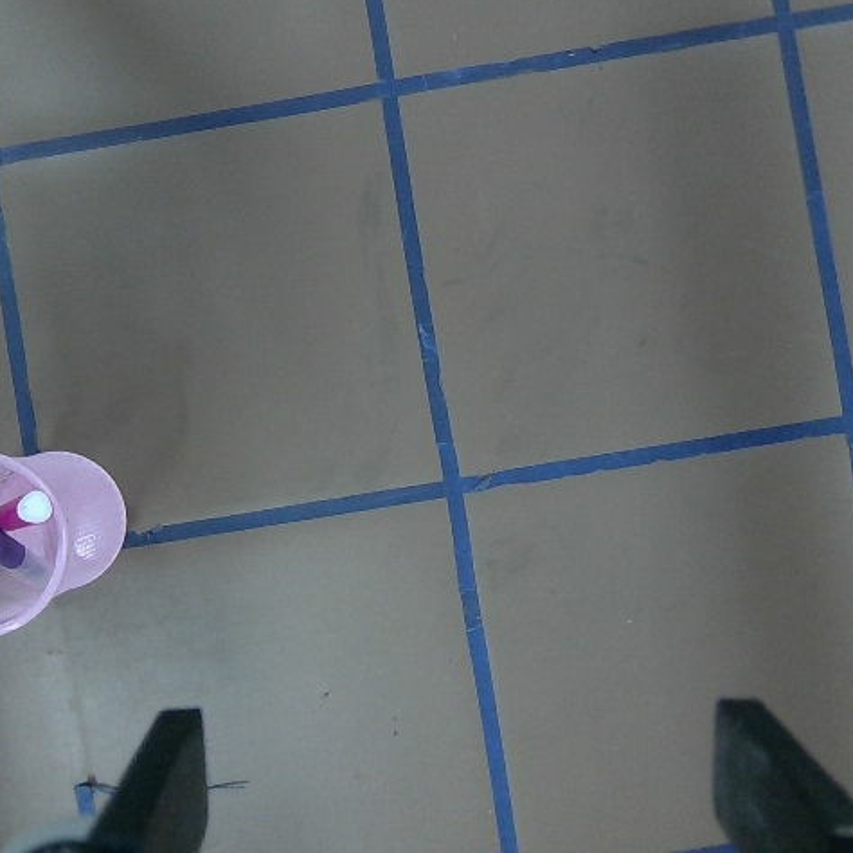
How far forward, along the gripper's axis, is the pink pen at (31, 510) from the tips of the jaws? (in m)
0.224 m
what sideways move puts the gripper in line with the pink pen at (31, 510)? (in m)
0.178 m to the left
